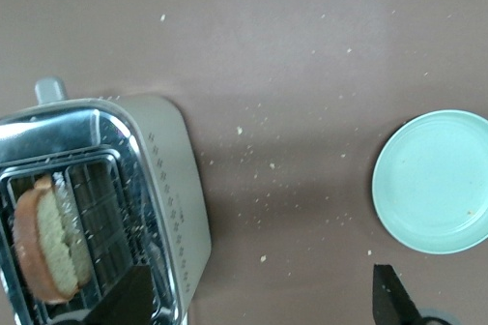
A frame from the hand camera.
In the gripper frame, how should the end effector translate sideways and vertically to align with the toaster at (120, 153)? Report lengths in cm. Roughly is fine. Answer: Left: 14 centimetres, up: 3 centimetres
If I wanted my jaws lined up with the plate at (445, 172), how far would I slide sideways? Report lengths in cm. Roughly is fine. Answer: Right: 23 centimetres
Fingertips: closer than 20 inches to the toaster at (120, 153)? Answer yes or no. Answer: Yes
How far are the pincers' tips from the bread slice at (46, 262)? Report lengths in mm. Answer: 232 millimetres
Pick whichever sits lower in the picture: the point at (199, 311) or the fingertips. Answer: The point at (199, 311)
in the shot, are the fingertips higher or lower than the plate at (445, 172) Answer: Lower
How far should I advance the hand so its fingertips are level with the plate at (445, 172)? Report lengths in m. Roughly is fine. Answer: 0.35 metres
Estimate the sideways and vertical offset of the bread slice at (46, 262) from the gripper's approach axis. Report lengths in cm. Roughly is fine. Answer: Left: 18 centimetres, down: 6 centimetres
